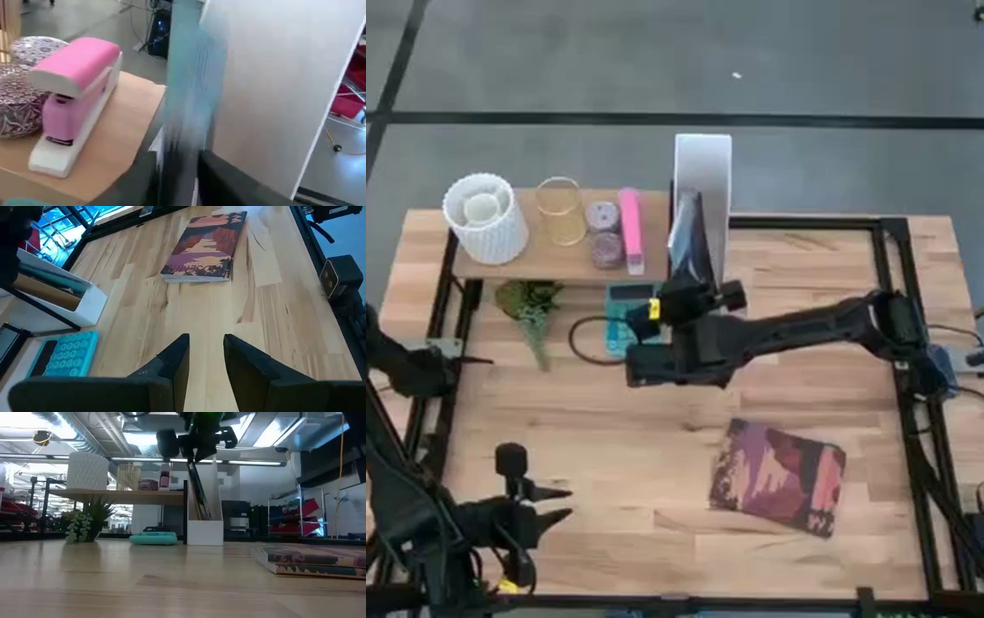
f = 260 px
For this image, is pixel (41, 1) less than 800 centimetres away from the camera?
Yep.

How much farther from the viewer is pixel (127, 39) than the pink stapler seen at (74, 92) in centimetres?
298.6 centimetres.

the camera and pixel (73, 64) less than 6.6 centimetres apart?
Nope.

Along the viewing direction, how far away is pixel (135, 59) in centimetres?
276.0 centimetres.

Find the distance between pixel (281, 177) and the camera. Measure in centimetres.
19.0 centimetres.

Is the separation between pixel (106, 198) and the camera under 4 centimetres?
Nope.

